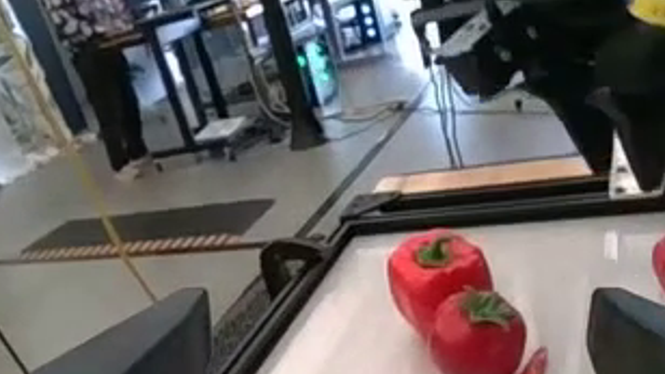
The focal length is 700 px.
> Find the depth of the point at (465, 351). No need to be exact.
About 46 centimeters
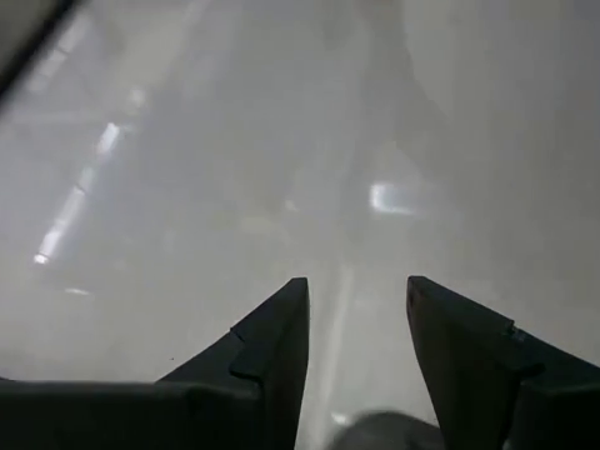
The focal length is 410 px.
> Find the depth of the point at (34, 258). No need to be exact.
About 35 centimeters
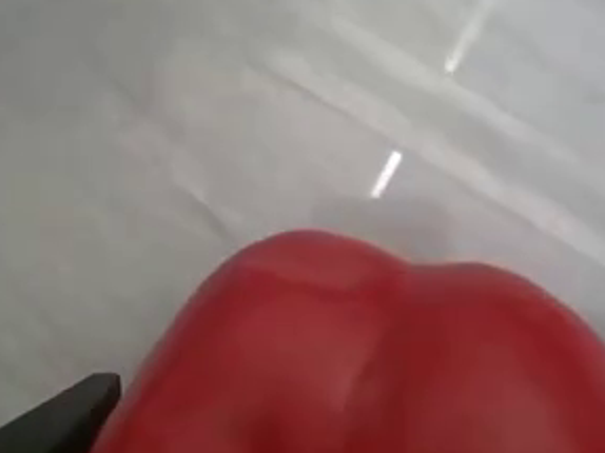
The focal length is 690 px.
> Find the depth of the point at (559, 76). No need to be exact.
About 14 centimeters
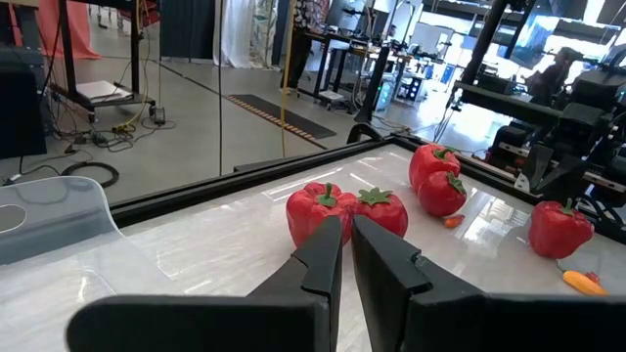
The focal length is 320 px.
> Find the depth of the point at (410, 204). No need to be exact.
About 50 centimeters
